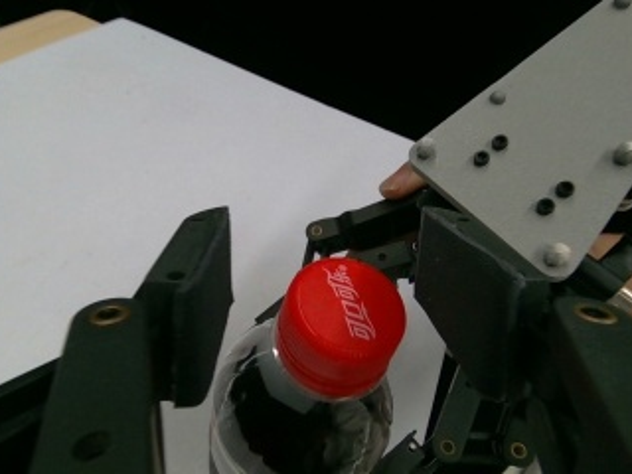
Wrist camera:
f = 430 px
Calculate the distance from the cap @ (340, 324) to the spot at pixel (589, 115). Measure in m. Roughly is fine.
0.09 m.
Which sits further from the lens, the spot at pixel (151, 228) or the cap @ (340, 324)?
The spot at pixel (151, 228).
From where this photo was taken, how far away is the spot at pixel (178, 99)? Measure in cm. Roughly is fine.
45 cm.
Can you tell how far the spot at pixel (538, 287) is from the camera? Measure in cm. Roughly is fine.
7 cm.
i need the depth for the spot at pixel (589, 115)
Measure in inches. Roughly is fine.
5 in.
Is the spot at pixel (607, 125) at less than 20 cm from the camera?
Yep.
